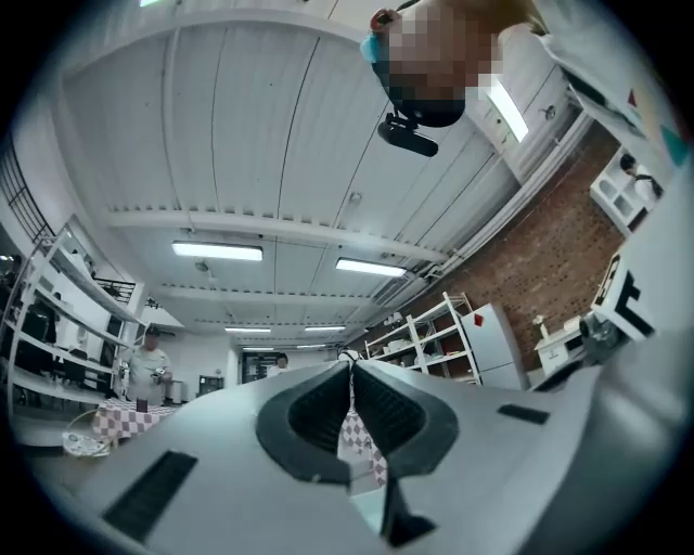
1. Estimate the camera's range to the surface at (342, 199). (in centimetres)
186.3 cm
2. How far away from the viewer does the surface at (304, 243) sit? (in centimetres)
234.9 cm
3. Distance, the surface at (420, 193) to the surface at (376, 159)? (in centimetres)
79.0 cm
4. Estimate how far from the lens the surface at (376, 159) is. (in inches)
58.7 in
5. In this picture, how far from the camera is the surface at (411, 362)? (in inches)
127.1 in
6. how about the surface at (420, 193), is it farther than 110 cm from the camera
Yes
